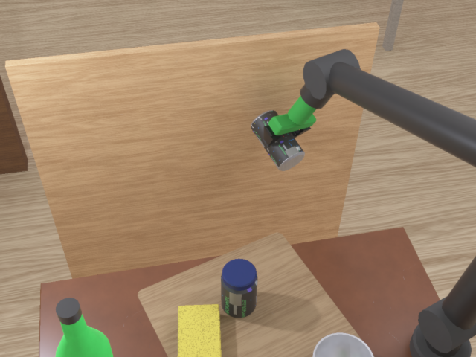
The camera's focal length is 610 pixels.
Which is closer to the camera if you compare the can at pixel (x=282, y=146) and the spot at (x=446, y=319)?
the spot at (x=446, y=319)
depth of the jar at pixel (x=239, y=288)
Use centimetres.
about 104.5 centimetres
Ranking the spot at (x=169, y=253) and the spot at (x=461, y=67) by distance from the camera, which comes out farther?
the spot at (x=461, y=67)
